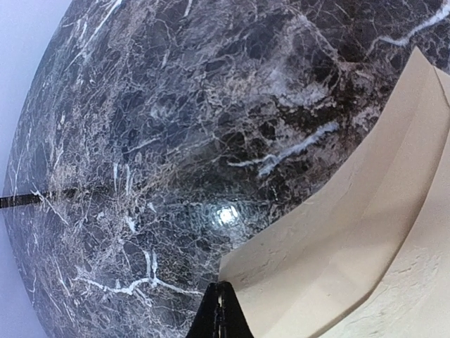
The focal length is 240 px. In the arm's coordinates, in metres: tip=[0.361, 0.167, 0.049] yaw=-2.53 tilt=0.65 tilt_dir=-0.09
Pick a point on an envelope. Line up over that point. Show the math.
Envelope: pixel (351, 246)
Where the gripper would land: (250, 263)
Offset right in the image ≈ 0.051 m
Offset up in the image ≈ 0.017 m
Image right, in the arm's axes = (cos(yaw), sin(yaw)) = (cos(-2.53), sin(-2.53)) = (-0.819, -0.574)
Image up, in the arm's axes = (-sin(yaw), cos(yaw)) = (0.574, -0.819)
Move = offset right · image right + offset up · image up = 0.051 · (-0.819, -0.574) + 0.017 · (0.574, -0.819) = (-0.032, -0.043) m
New position = tip + move = (0.361, 0.167) + (-0.032, -0.043) = (0.329, 0.124) m
Length of the move = √((-0.032)² + (-0.043)²) = 0.054 m
Lined up already (within 0.02 m)? 0.054 ≥ 0.02, so no
